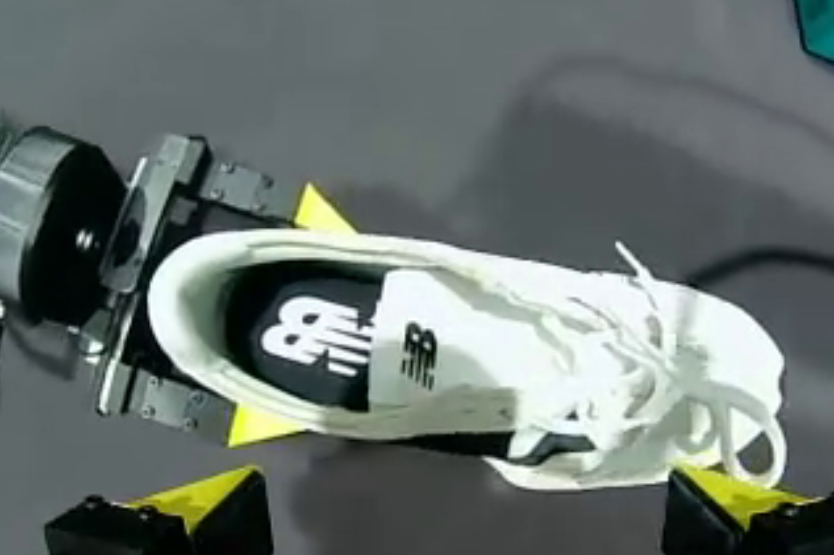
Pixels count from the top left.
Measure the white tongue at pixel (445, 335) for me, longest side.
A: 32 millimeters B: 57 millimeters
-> B: 57 millimeters
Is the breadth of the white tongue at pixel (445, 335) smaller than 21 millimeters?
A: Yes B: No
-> B: No
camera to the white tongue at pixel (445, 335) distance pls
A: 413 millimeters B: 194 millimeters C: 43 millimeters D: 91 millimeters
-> B: 194 millimeters
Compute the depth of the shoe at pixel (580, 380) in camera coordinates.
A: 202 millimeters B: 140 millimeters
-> A: 202 millimeters
